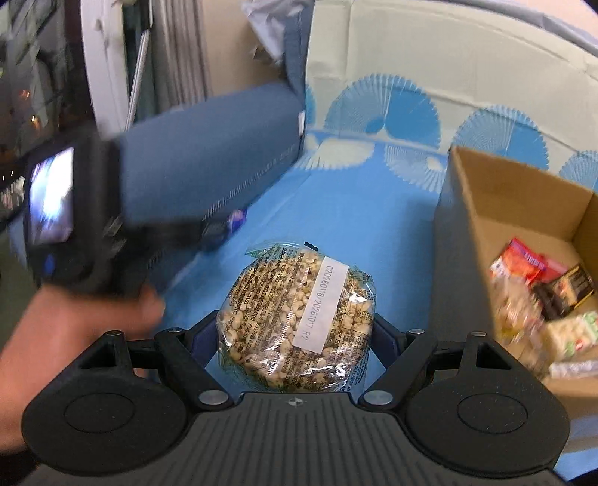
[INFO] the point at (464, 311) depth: 161 millimeters.
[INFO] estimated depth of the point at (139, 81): 561 millimeters.
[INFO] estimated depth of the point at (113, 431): 38 millimeters.
